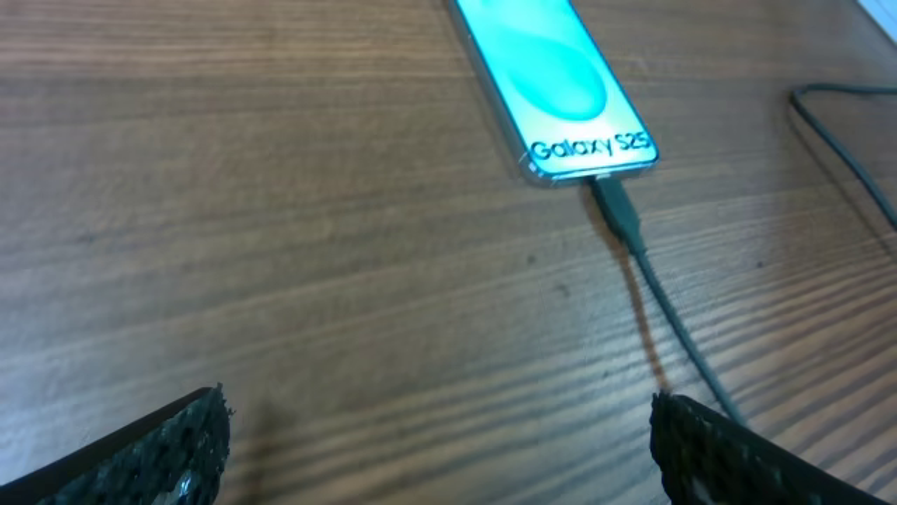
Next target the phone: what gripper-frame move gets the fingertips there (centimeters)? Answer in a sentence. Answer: The three-part move needed to put the fingertips on the phone is 6 centimetres right, 3 centimetres up and 13 centimetres forward.
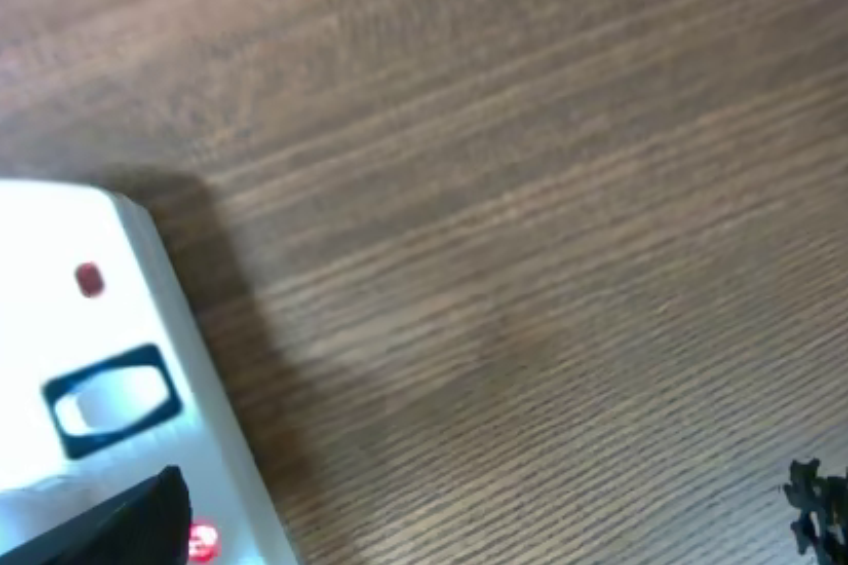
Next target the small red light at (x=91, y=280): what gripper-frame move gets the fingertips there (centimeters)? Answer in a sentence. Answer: The three-part move needed to put the fingertips on the small red light at (x=91, y=280) is 8 centimetres left, 2 centimetres up and 4 centimetres forward.
